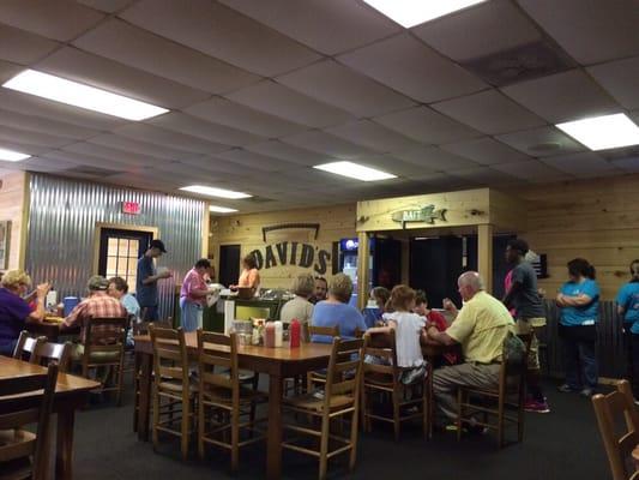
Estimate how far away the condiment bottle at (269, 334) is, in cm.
389.5
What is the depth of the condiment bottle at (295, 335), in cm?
395.3
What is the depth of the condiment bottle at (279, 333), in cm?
390.3
